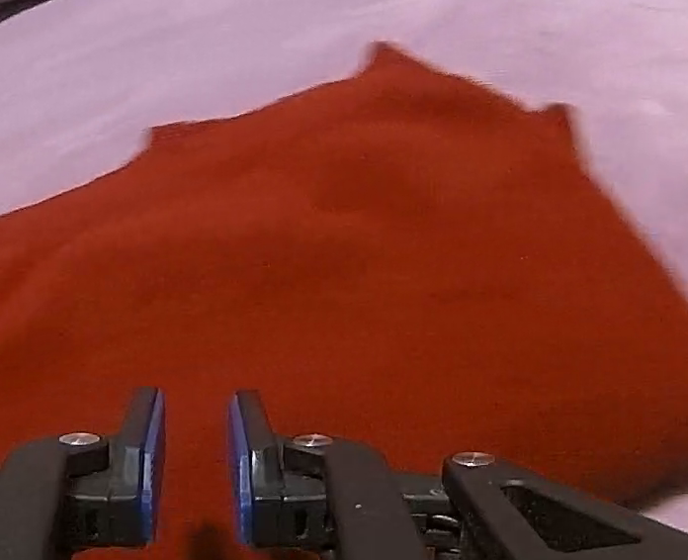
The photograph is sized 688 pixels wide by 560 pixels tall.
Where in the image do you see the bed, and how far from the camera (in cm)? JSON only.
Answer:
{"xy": [679, 9], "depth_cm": 34.8}

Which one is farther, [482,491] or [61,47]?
[61,47]

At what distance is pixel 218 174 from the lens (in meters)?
0.322

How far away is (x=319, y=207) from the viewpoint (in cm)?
28.1

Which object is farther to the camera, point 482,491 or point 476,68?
point 476,68

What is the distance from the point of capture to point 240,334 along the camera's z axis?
234mm

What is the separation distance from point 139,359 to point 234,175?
111mm

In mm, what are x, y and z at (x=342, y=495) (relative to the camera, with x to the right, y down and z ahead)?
(0, 26, 86)

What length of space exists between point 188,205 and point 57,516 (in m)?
0.231

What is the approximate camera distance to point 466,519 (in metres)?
0.085

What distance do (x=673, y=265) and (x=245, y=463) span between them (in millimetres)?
178

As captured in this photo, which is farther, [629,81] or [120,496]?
[629,81]

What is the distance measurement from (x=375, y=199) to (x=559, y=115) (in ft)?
0.277

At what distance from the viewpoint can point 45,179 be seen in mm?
385

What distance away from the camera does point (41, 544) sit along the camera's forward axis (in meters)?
0.067

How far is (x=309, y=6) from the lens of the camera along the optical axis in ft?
1.542

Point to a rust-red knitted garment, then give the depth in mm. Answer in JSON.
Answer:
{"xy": [333, 276], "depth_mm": 248}

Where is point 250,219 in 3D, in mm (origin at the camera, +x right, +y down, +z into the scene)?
(-35, -23, 275)

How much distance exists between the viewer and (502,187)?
0.256 meters
